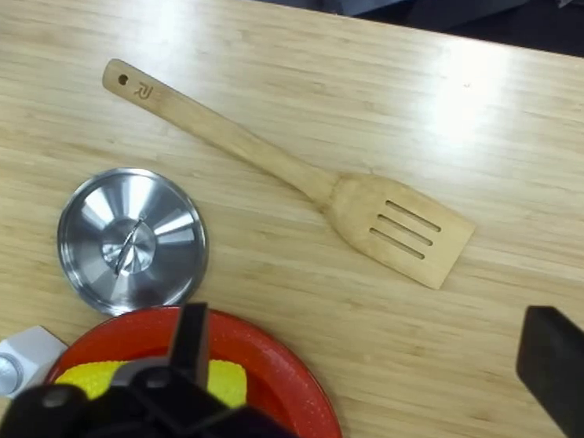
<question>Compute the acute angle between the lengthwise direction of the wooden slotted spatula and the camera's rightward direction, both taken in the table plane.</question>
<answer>Around 29 deg</answer>
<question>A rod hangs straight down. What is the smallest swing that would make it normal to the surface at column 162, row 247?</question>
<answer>Around 2 deg</answer>
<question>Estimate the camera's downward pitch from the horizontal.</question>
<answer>Around 84 deg</answer>
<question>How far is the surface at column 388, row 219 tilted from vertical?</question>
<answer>Around 86 deg</answer>
